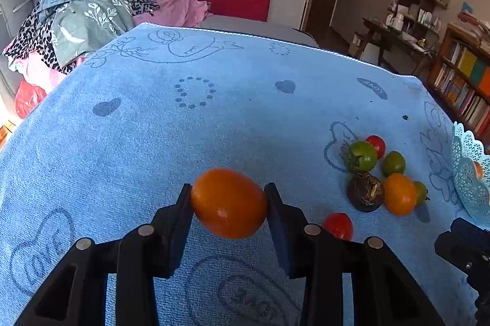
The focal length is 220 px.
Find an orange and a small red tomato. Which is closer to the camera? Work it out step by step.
Orange: at (228, 202), depth ≈ 9.7 cm
Small red tomato: at (337, 224), depth ≈ 13.1 cm
Depths: 9.7 < 13.1
Closer: orange
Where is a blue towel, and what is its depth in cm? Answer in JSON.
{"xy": [165, 106], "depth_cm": 23.0}
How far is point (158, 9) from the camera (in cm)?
105.7
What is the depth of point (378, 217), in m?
0.156
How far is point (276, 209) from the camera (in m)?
0.088
